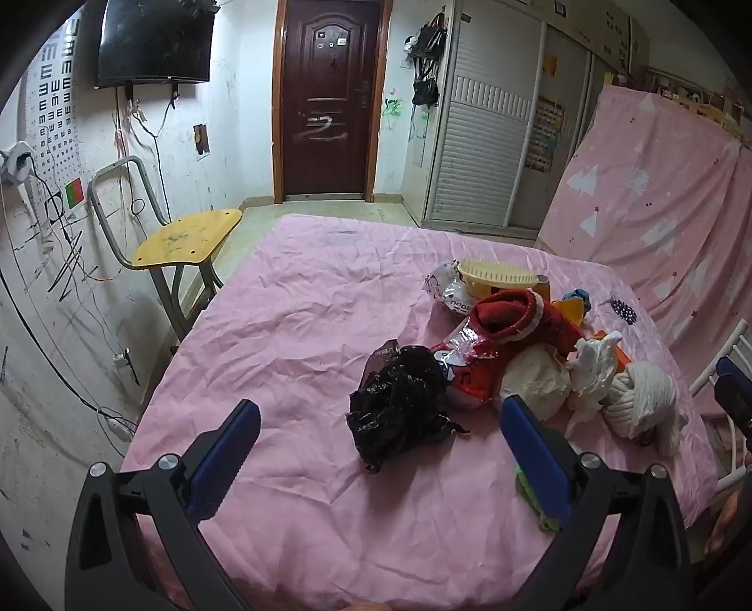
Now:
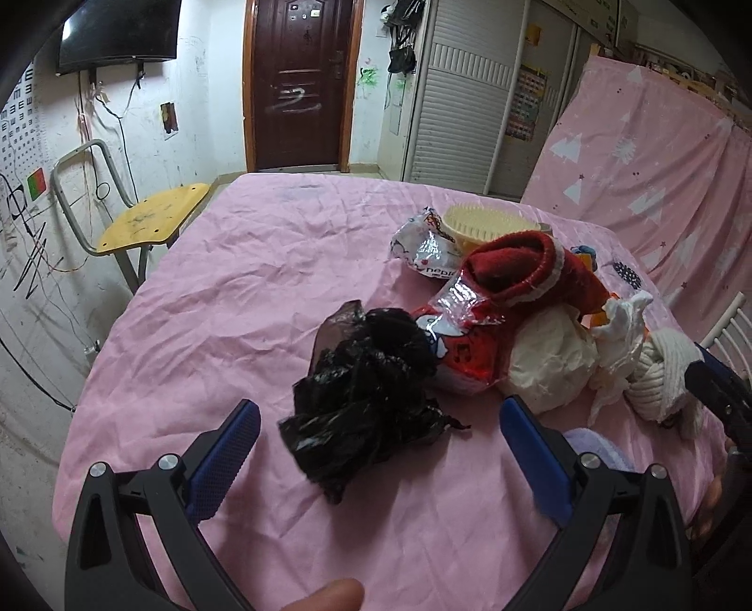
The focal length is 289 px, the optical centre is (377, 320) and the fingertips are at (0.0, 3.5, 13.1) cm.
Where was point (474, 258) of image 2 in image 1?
[479, 307]
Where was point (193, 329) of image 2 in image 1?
[261, 351]
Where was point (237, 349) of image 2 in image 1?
[299, 369]
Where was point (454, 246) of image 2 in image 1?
[470, 289]
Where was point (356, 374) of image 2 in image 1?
[395, 388]
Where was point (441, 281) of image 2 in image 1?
[458, 318]
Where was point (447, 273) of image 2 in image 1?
[466, 307]
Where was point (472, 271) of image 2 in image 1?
[478, 316]
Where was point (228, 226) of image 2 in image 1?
[280, 266]
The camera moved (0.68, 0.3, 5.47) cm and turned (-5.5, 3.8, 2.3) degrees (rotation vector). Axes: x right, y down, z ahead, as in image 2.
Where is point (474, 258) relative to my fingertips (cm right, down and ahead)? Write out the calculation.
In image 1: (479, 307)
Lens distortion: too large to triangulate
Depth by eye: about 13.9 cm
Right of the camera: about 4.9 cm
Down from the camera: about -3.2 cm
Offset = (right, down, depth) - fingertips = (4.9, -3.2, 13.9) - (0.0, 3.5, 13.1) = (4.9, -6.7, 0.8) cm
Is that point where the fingertips would close? no
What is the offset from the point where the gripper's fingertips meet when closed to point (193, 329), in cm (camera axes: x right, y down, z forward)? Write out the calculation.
In image 1: (261, 351)
Lens distortion: too large to triangulate
Depth by eye: about 14.3 cm
Right of the camera: about -10.7 cm
Down from the camera: about 0.5 cm
Offset = (right, down, depth) - fingertips = (-10.7, 0.5, 14.3) - (0.0, 3.5, 13.1) = (-10.7, -3.0, 1.2) cm
Is that point where the fingertips would close? no
